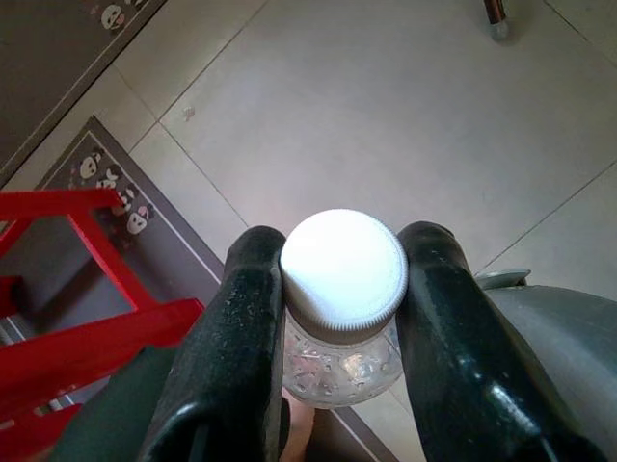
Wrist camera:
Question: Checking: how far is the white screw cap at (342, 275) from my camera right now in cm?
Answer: Around 8.0 centimetres

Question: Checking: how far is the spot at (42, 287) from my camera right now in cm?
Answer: Around 83.4 centimetres

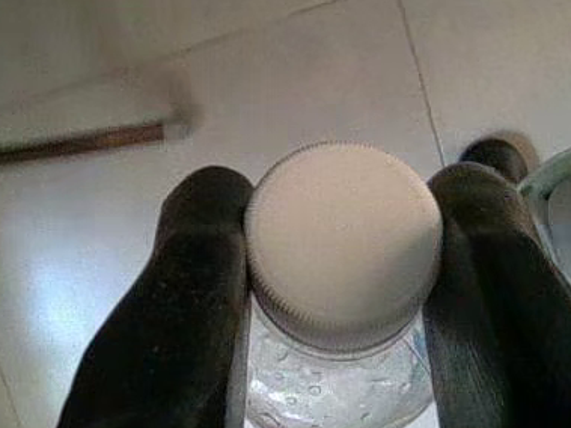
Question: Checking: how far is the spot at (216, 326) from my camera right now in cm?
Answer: Around 6.6 centimetres

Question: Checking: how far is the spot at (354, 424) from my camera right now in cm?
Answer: Around 12.0 centimetres

